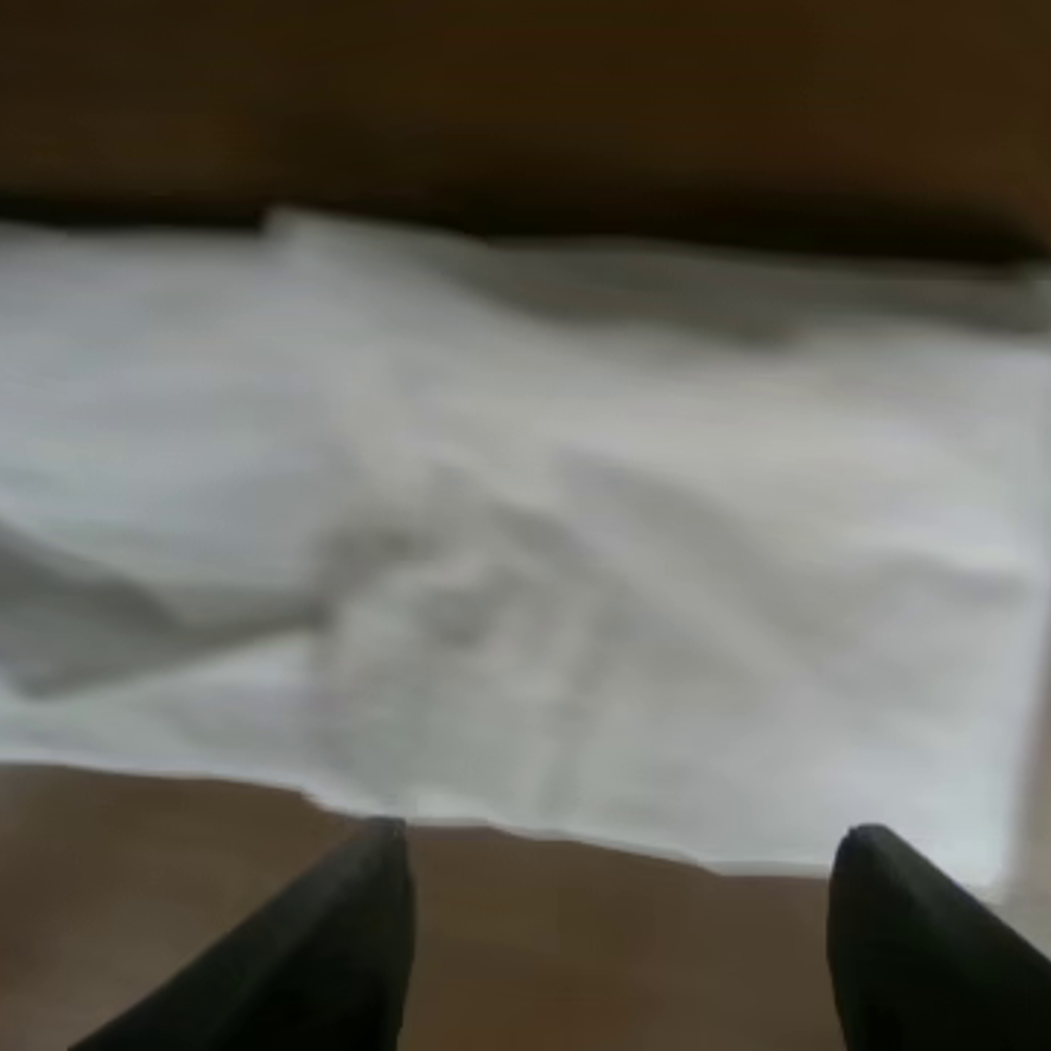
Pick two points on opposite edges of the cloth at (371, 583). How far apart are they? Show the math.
Physical size ~ 15.9 cm
Endpoints: (355, 809), (398, 230)
Size in the image = sqrt((398 - 355)**2 + (809 - 230)**2) = 581 px
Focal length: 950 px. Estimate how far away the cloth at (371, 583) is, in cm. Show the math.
Depth = focal length * physical size / size in the image = 950 * 15.9 / 581 = 26.0 cm
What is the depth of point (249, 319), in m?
0.238
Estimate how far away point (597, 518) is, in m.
0.238
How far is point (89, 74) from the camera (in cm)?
22.8
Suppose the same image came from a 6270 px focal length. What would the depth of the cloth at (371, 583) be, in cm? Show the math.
Depth = focal length * physical size / size in the image = 6270 * 15.9 / 581 = 171.6 cm
